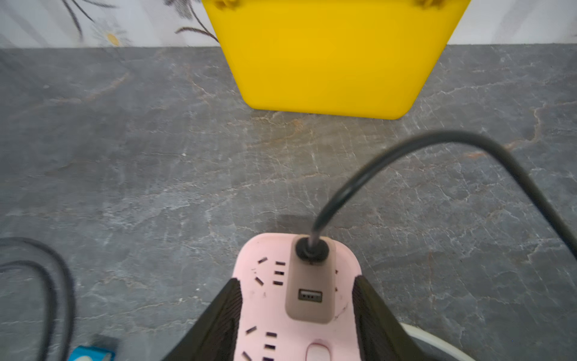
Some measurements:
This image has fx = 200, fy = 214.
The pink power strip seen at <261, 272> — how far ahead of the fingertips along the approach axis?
approx. 2.9 centimeters
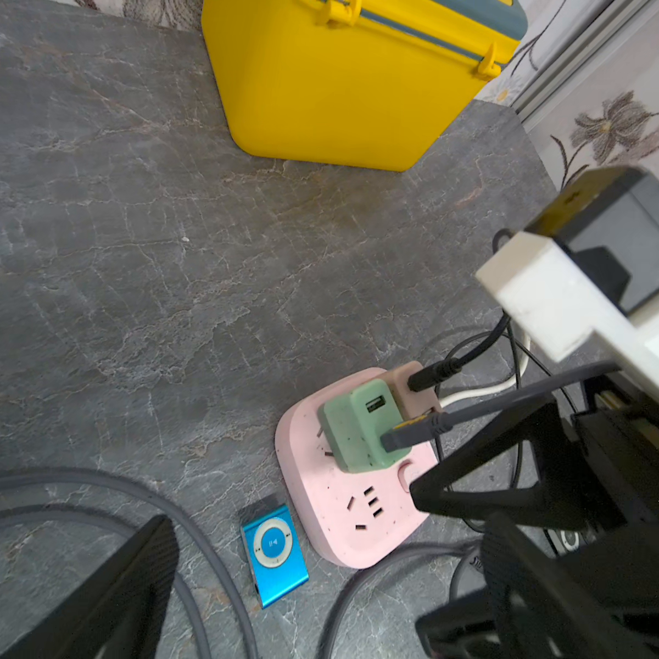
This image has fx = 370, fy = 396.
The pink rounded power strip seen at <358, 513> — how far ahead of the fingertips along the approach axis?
approx. 8.3 centimeters
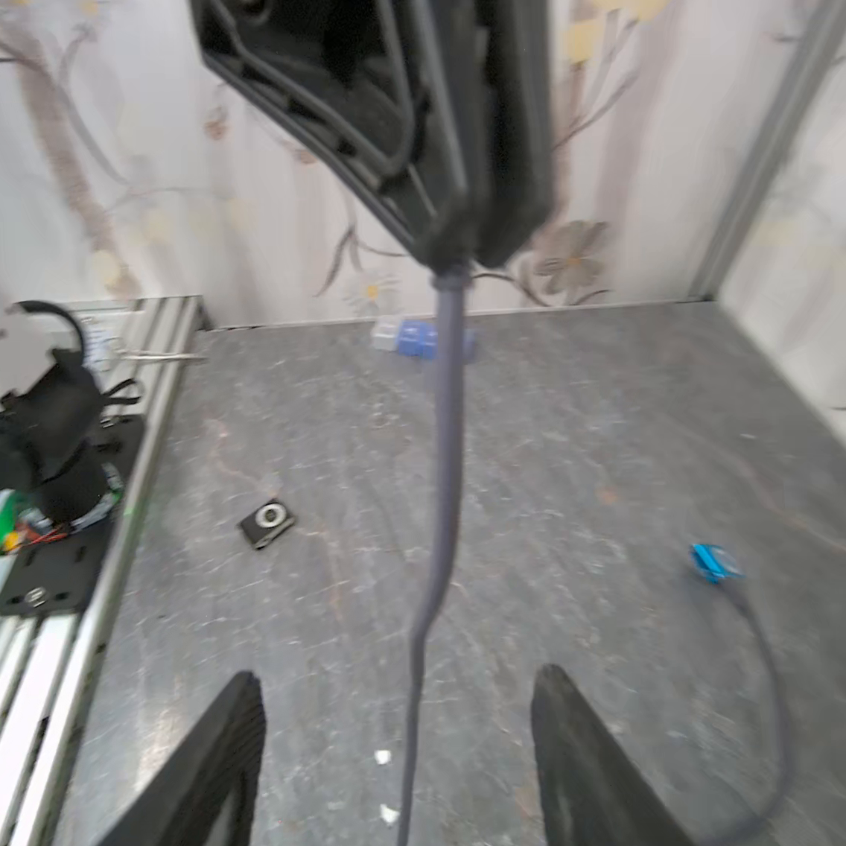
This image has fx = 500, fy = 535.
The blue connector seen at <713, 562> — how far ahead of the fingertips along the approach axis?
approx. 25.8 centimeters
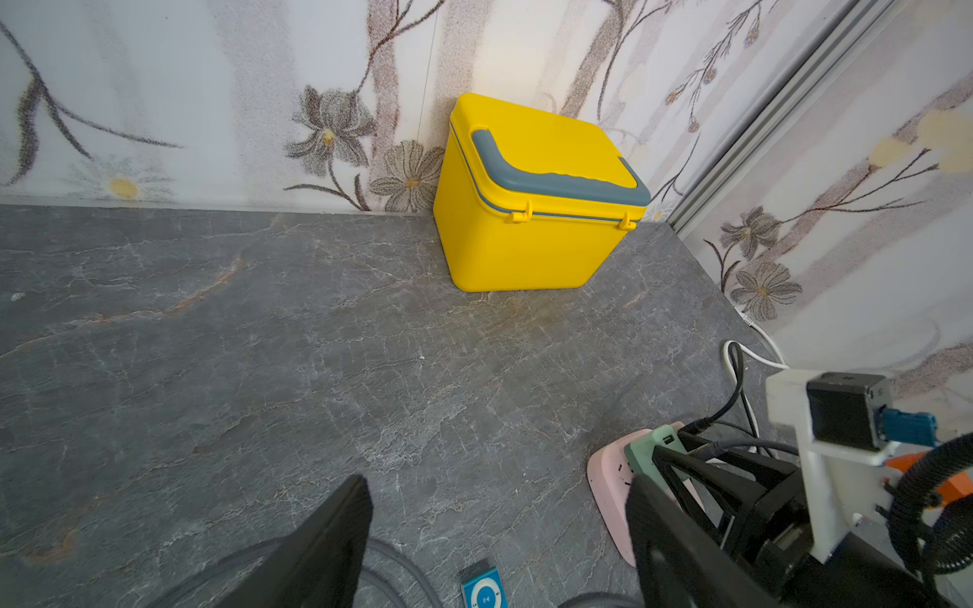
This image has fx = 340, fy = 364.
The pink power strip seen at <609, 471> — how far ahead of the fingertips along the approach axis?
approx. 14.9 centimeters
